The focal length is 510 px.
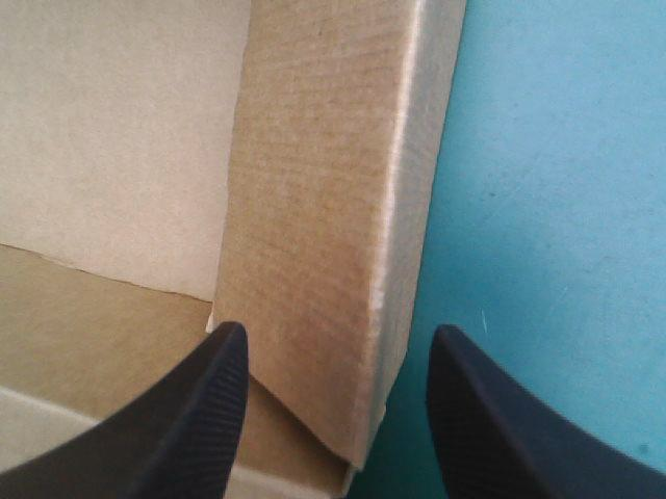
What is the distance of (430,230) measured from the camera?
0.749ft

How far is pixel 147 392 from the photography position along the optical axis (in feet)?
0.286

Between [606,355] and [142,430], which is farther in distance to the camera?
[606,355]

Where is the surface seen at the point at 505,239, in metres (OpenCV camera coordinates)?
(0.074, 0.006, 0.220)

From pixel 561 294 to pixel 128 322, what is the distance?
7.06 inches

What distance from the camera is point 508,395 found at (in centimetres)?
8.8

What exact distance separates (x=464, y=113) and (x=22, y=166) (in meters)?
0.236

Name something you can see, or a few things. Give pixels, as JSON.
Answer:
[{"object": "wall", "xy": [324, 187]}]

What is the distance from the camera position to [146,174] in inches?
10.44

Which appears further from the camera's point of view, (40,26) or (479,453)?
(40,26)

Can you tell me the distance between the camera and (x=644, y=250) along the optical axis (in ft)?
0.675

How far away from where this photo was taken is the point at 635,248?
0.678 feet

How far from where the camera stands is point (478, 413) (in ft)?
0.283

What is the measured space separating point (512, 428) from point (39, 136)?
28.8 centimetres

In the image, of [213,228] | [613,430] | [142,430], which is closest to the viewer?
[142,430]

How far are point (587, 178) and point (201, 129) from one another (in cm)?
17.8

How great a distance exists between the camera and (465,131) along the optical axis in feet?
0.738

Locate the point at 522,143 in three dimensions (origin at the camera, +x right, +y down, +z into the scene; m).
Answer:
(0.081, -0.034, 0.218)
